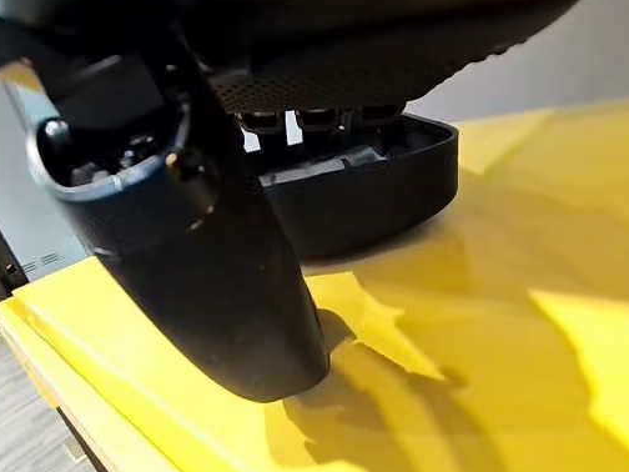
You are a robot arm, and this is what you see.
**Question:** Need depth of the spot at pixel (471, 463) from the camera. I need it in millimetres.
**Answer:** Depth: 79 mm.

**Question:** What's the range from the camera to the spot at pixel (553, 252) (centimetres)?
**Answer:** Approximately 14.9 cm.

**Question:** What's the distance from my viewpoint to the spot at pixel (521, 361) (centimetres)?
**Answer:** Maybe 10.1 cm.

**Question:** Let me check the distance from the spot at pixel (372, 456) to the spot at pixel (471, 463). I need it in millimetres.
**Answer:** Straight line: 20 mm.

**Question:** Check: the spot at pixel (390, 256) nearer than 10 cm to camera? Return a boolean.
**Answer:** false

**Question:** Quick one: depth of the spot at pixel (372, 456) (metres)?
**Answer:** Estimated at 0.083 m.

